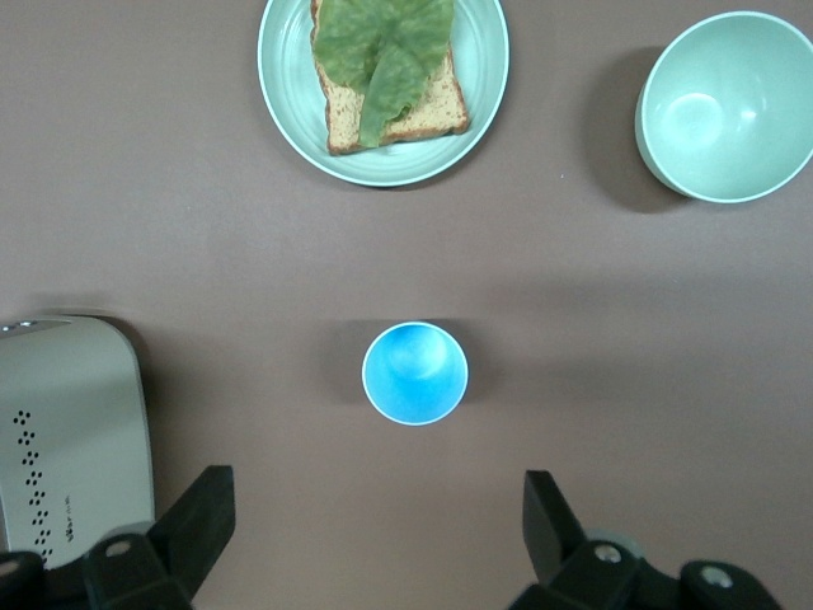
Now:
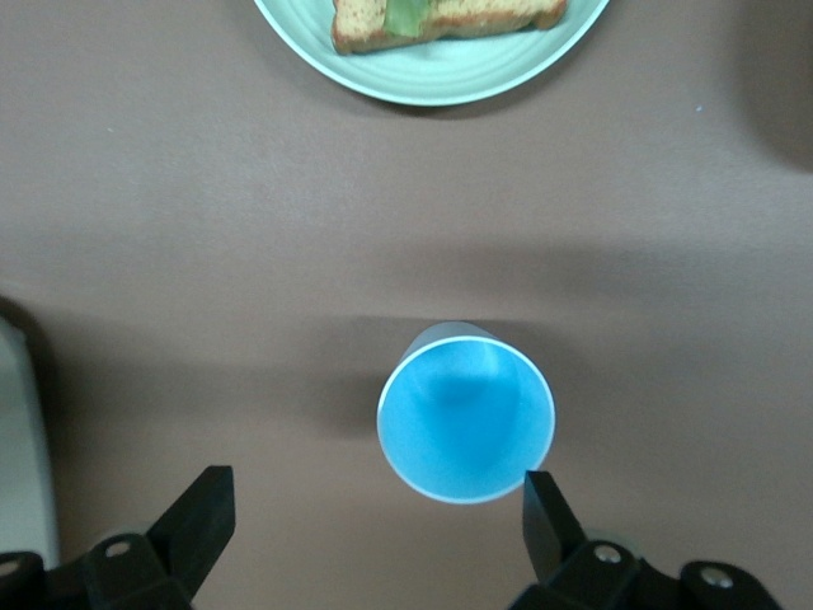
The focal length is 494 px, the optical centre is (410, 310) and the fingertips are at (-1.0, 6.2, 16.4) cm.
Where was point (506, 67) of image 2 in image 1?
[437, 158]
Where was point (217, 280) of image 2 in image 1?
[259, 301]
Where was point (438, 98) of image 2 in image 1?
[395, 181]
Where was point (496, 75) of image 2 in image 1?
[431, 163]
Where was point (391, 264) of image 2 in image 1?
[372, 285]
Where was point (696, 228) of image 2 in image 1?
[568, 252]
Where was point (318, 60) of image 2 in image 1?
[318, 162]
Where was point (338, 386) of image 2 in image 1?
[341, 368]
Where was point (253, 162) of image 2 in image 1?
[280, 223]
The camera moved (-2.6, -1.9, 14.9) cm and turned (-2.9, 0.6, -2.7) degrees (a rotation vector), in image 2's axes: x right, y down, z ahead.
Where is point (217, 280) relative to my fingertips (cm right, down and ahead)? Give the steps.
In image 1: (259, 301)
Lens distortion: small
Without the rotation = (259, 301) rotated by (2.9, -0.6, 2.7) degrees = (254, 269)
Parallax in x = 254 - 217 = 37 px
Pixels from centre = 254 - 410 = -156 px
Depth = (focal length * move right - pixels from centre * move ahead) / parallax = (494 * (-2.6) - (-156) * 14.9) / 37 = (-1284.4 - (-2324.4)) / 37 = 1040 / 37 = 28.1 cm
Right of the camera = (x - centre x) * depth / focal length = (217 - 410) * 28.1 / 494 = -11.0 cm
Down from the camera = (y - centre y) * depth / focal length = (280 - 310) * 28.1 / 494 = -1.7 cm
From the fingertips = (right, down, depth) - fingertips = (-11.0, -1.7, 28.1) - (-1.0, 6.2, 16.4) = (-10.0, -7.9, 11.7) cm
If I closed now, would that point be between the fingertips? no
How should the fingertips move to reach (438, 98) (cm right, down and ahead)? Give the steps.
In image 1: (395, 181)
Lens distortion: small
Without the rotation = (395, 181) rotated by (2.9, -0.6, 2.7) degrees = (396, 153)
Parallax in y = 153 - 98 = 55 px
Pixels from centre = 153 - 310 = -157 px
Depth = (focal length * move down - pixels from centre * move ahead) / parallax = (494 * (-1.9) - (-157) * 14.9) / 55 = (-938.6 - (-2339.3)) / 55 = 1400.7 / 55 = 25.5 cm
Right of the camera = (x - centre x) * depth / focal length = (438 - 410) * 25.5 / 494 = 1.4 cm
Down from the camera = (y - centre y) * depth / focal length = (98 - 310) * 25.5 / 494 = -10.9 cm
From the fingertips = (right, down, depth) - fingertips = (1.4, -10.9, 25.5) - (-1.0, 6.2, 16.4) = (2.4, -17.1, 9.1) cm
If I closed now, would that point be between the fingertips? no
